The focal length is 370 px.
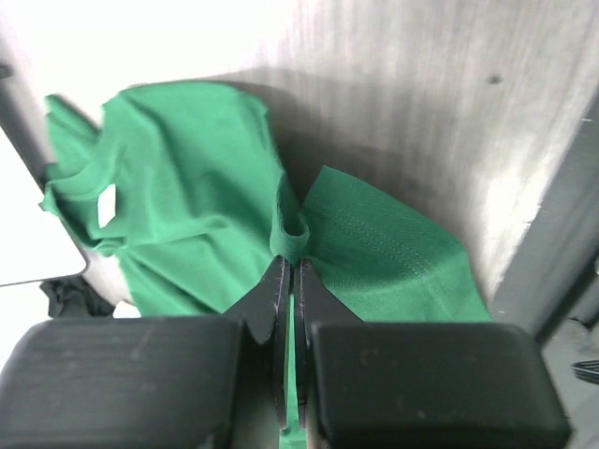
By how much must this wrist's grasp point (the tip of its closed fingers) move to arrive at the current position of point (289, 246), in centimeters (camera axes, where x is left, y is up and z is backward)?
(0.2, 0.9, 0.6)

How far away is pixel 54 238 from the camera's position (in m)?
0.46

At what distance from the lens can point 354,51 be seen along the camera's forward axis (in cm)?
18.4

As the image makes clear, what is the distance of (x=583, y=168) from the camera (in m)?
0.17

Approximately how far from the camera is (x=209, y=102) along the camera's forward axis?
24.6cm

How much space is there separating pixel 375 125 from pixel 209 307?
28.5 centimetres

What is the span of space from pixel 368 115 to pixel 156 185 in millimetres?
171

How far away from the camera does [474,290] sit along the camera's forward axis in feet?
0.74

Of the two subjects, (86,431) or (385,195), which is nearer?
(86,431)

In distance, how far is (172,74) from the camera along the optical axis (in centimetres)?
25.0

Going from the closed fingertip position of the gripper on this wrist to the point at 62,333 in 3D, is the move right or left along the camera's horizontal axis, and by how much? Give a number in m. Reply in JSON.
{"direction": "left", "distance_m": 0.020}

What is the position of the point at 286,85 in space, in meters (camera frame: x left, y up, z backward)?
(0.008, 0.081, -0.213)

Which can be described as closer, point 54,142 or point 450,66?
point 450,66

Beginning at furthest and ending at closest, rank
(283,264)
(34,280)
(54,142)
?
(34,280) → (54,142) → (283,264)

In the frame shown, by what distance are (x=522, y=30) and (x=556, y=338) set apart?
0.18 metres

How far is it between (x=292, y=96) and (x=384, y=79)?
2.22 inches

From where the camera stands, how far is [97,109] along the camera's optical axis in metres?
0.32

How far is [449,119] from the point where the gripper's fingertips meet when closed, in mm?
108

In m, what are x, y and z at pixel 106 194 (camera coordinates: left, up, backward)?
(0.181, 0.028, -0.338)

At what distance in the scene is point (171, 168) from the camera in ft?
0.91

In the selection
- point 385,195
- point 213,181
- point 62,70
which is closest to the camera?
point 385,195

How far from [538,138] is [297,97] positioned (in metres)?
0.13

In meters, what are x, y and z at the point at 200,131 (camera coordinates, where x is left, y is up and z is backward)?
(0.073, 0.067, -0.265)

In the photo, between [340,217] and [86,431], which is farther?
[340,217]

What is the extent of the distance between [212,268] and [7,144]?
0.830 feet

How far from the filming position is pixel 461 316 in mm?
227

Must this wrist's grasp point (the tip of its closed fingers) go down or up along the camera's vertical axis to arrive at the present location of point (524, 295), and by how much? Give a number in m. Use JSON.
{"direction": "down", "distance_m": 0.027}
